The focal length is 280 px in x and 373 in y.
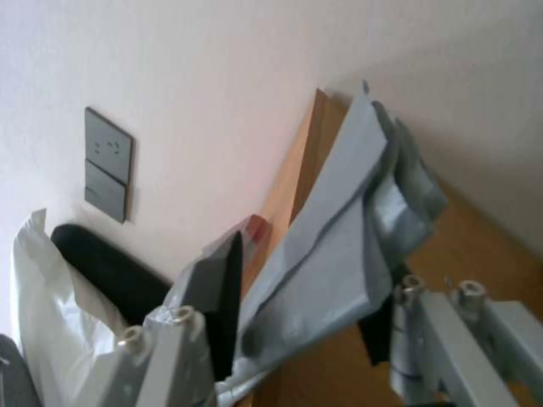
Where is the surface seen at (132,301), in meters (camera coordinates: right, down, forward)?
(-0.314, 0.156, 0.616)

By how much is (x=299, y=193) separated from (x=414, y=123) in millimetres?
223

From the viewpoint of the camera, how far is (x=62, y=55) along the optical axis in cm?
43.8

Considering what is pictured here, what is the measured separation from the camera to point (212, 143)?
1.469 feet

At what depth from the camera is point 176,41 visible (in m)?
0.383

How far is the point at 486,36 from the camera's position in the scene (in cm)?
29.7

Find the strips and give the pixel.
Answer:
(339,226)

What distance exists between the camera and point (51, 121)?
51.0cm

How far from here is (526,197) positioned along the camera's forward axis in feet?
1.207

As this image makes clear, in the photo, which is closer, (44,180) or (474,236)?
(474,236)

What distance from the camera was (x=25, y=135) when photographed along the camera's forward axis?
543mm

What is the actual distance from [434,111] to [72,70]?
21.54 inches

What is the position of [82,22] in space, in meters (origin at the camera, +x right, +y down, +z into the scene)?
(-0.282, -0.207, 0.404)

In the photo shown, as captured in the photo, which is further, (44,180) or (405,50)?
(44,180)

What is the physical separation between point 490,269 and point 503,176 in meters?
0.109

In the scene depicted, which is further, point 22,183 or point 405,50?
point 22,183

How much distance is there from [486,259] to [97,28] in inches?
22.56

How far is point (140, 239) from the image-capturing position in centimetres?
60.6
